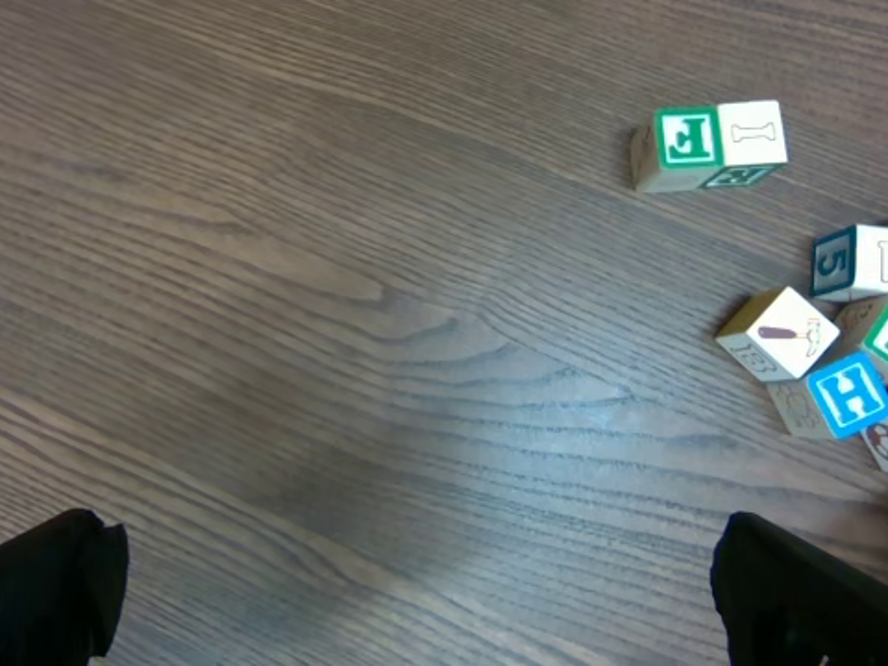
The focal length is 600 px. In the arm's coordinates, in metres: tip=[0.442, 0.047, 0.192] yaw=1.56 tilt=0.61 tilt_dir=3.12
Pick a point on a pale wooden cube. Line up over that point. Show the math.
Pale wooden cube: pixel (777, 333)
Going straight down, the gripper lands at: (392, 468)
Gap right in the image ≈ 0.171 m
Gap up in the image ≈ 0.062 m
Image right, in the arm's axes = (cos(yaw), sin(yaw)) = (cos(1.56), sin(1.56)) = (0.011, 1.000)
Image up, in the arm's axes = (-sin(yaw), cos(yaw)) = (-1.000, 0.011)
Move = gap right × image right + gap up × image up = 0.171 × (0.011, 1.000) + 0.062 × (-1.000, 0.011) = (-0.060, 0.172) m
New position = tip + move = (0.442, 0.047) + (-0.060, 0.172) = (0.382, 0.219) m
Length of the move = √((-0.060)² + 0.172²) = 0.182 m
Lined up before moving (within 0.02 m)? 0.182 ≥ 0.02, so no
